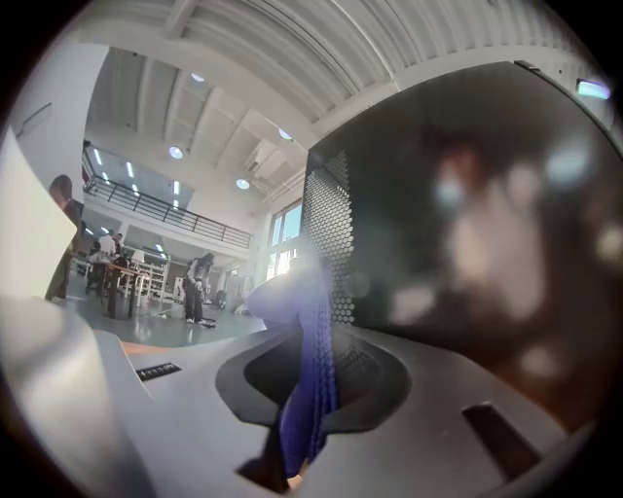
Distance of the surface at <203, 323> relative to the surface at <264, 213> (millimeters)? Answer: ~5590mm
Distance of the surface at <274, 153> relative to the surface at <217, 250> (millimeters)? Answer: ~4469mm
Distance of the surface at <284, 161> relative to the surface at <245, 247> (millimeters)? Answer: ~4191mm
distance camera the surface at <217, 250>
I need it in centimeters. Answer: ~554.8cm
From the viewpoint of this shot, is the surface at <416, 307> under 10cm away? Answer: yes
